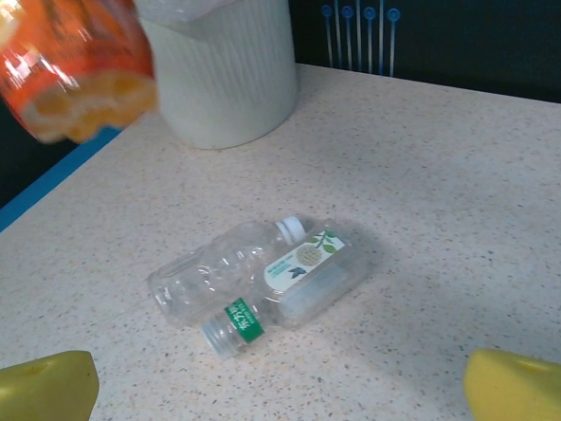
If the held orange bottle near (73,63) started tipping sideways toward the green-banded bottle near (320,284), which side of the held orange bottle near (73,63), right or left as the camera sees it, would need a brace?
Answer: right
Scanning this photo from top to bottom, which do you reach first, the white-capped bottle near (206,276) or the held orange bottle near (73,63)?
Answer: the held orange bottle
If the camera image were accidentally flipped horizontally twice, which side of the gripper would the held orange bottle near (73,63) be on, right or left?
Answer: left
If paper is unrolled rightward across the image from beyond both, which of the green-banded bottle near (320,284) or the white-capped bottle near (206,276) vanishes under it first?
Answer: the white-capped bottle
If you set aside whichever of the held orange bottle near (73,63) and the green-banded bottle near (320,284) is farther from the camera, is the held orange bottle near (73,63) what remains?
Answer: yes
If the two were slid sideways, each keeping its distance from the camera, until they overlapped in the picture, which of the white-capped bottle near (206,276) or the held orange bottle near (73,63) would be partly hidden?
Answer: the white-capped bottle
